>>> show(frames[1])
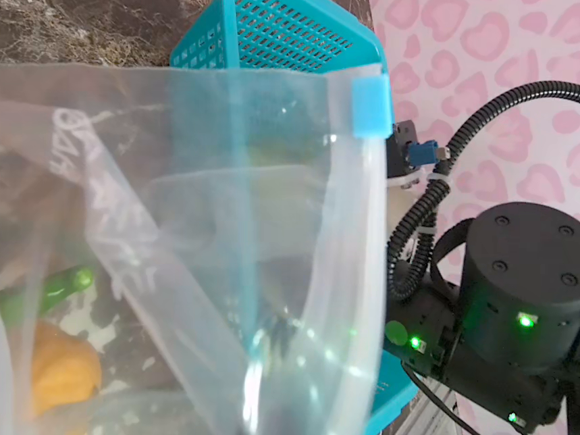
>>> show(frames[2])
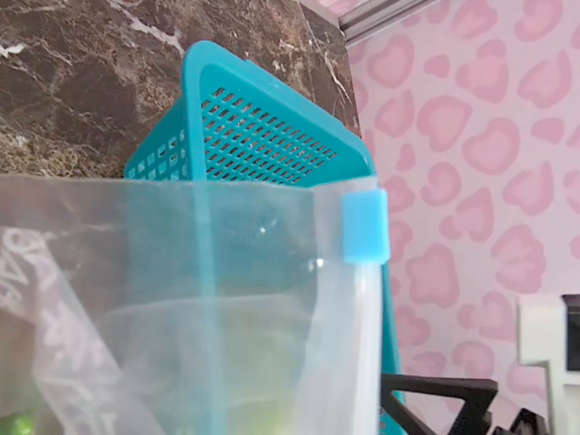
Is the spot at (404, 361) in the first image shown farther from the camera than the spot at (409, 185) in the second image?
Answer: no
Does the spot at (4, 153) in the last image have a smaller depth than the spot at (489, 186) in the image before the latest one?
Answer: yes
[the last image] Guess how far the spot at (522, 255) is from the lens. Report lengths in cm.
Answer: 76.7 centimeters
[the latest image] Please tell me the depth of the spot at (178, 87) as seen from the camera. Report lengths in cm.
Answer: 47.8 centimeters
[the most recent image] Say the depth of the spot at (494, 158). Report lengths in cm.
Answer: 79.1 centimeters
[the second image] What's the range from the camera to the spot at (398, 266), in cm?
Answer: 85.3 centimeters
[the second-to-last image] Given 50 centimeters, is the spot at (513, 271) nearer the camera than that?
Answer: yes
